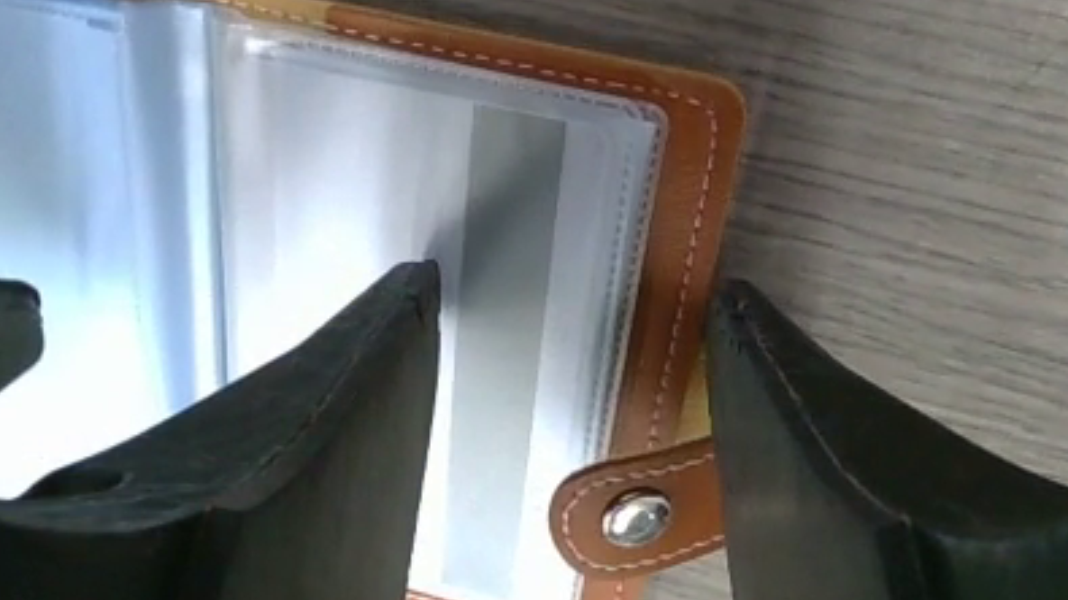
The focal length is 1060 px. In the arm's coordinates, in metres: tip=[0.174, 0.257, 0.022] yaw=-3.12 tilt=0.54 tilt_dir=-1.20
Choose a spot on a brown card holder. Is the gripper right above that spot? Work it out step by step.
Brown card holder: pixel (701, 106)
Spot straight below the gripper: (575, 285)
Gap right in the image ~ 0.017 m
Gap up in the image ~ 0.028 m
Image right, in the arm's axes = (cos(yaw), sin(yaw)) = (cos(-3.12), sin(-3.12)) = (-1.000, -0.022)
Image up, in the arm's axes = (-sin(yaw), cos(yaw)) = (0.022, -1.000)
Move = gap right * image right + gap up * image up = 0.017 * (-1.000, -0.022) + 0.028 * (0.022, -1.000) = (-0.016, -0.028) m
Goal = tip + move = (0.174, 0.257) + (-0.016, -0.028) = (0.158, 0.229) m
Distance to move = sqrt((-0.016)**2 + (-0.028)**2) = 0.032 m
Lined up (within 0.02 m)? 0.032 >= 0.02, so no
